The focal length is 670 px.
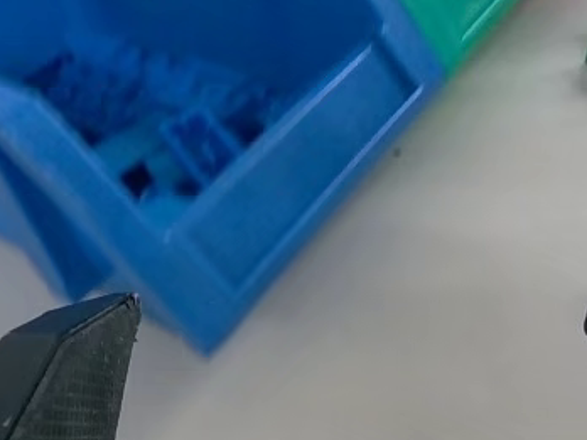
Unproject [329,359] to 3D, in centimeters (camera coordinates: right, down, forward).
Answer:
(1.0, 3.7, 17.3)

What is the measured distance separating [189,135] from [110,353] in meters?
0.137

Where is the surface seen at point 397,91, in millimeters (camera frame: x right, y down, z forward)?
(31, -38, 201)

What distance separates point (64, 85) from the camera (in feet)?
0.870

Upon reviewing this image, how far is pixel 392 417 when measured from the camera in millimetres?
157

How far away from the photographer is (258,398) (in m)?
0.167

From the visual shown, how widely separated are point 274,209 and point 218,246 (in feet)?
0.062

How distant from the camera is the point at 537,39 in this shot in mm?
275

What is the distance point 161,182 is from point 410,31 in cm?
9.0

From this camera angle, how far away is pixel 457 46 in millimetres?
219

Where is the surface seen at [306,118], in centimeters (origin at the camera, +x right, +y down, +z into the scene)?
(0.3, -2.6, 17.9)

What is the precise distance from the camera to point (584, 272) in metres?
0.185

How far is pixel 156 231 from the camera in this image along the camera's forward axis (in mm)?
147

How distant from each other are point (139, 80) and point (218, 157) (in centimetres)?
7.6

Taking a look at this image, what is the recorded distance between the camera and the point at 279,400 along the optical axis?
0.543ft

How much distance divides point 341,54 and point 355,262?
68 millimetres

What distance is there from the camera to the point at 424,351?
170 mm
